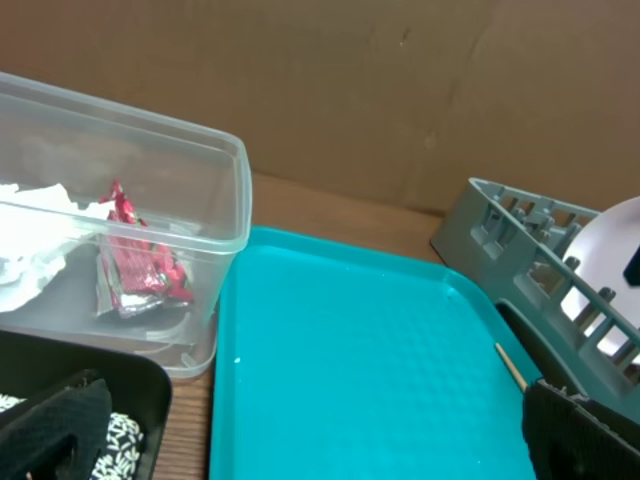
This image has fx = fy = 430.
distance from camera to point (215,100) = 555 mm
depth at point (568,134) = 674 mm
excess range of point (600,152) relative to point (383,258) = 210 mm
